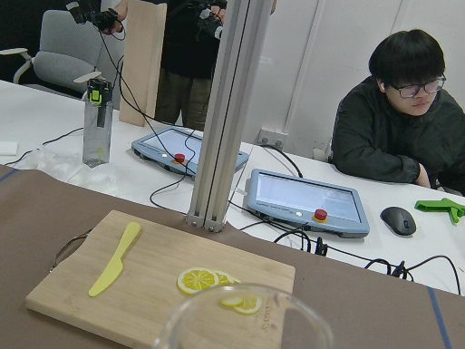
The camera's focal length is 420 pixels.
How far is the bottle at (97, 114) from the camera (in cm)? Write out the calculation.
True size ≈ 22.4 cm
Edges: (97, 165), (98, 79)
Apparent size = √((98 − 97)² + (165 − 79)²) = 86 px
Distance from the camera = focal length × true size ÷ apparent size = 420 × 22.4 ÷ 86 = 109.4 cm
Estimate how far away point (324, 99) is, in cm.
253.5
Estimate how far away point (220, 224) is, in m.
0.738
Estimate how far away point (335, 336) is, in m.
0.586
